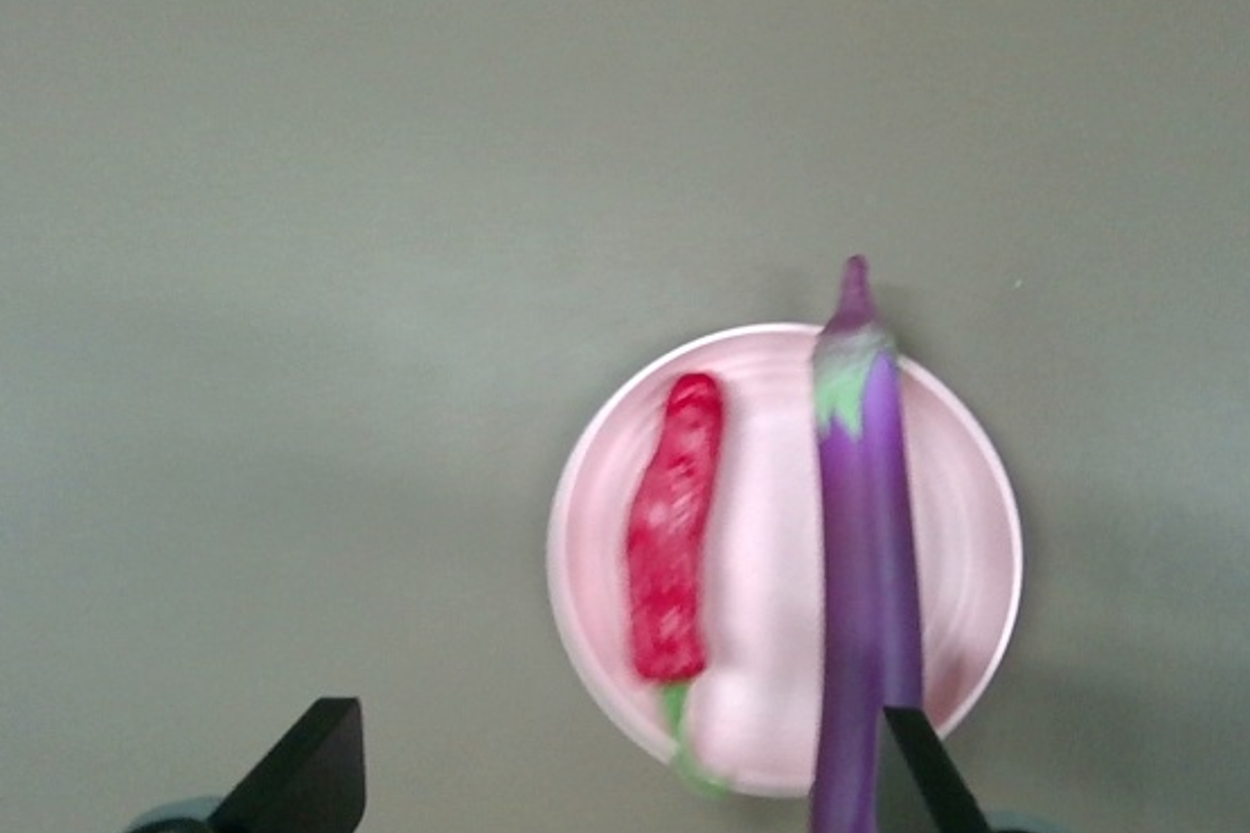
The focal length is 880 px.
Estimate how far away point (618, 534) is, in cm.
40.4
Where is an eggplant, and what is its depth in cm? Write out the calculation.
Location: (868, 575)
Opposite edges: (826, 584), (918, 584)
Span in pixels = 918 - 826 = 92 px
Physical span ~ 3.5 cm
Depth = focal length * physical span / span in pixels = 880 * 3.5 / 92 = 33.5 cm
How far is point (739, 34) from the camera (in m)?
0.41
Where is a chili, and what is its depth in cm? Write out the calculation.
Location: (674, 530)
Opposite edges: (669, 727), (678, 378)
Span in pixels = sqrt((678 - 669)**2 + (727 - 378)**2) = 349 px
Physical span ~ 15.4 cm
Depth = focal length * physical span / span in pixels = 880 * 15.4 / 349 = 38.8 cm
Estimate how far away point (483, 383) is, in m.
0.43
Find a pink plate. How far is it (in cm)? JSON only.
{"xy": [760, 552], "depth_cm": 39.8}
